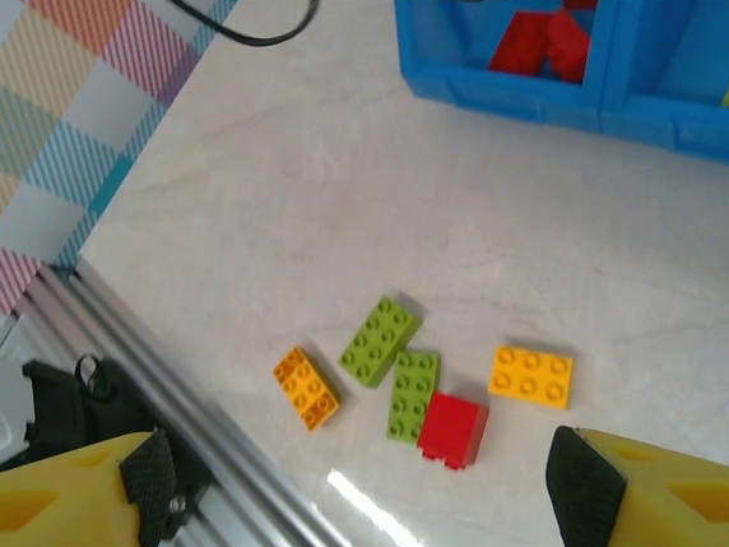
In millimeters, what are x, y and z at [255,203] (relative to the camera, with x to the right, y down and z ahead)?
(-109, -70, 499)

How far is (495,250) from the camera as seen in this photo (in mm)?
373

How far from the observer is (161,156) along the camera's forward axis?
1.950 feet

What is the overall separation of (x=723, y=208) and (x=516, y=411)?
7.11 inches

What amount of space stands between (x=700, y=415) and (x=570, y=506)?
10.24 inches

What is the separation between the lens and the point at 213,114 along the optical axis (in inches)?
22.53

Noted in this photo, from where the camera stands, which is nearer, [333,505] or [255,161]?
[333,505]

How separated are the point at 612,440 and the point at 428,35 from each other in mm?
360

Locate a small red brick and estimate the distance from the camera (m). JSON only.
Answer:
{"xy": [451, 430], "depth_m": 0.319}

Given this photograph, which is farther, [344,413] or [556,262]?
[344,413]

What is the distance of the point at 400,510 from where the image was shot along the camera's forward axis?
349mm

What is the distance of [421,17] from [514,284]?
0.206 meters

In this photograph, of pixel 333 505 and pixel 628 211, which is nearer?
pixel 628 211

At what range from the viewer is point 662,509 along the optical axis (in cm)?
6.3

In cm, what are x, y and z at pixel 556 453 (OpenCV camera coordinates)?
(3.5, 3.2, 9.1)

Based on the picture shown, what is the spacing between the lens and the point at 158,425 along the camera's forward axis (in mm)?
466

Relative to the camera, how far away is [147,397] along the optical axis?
1.602 ft

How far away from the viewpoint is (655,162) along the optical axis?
34.0 centimetres
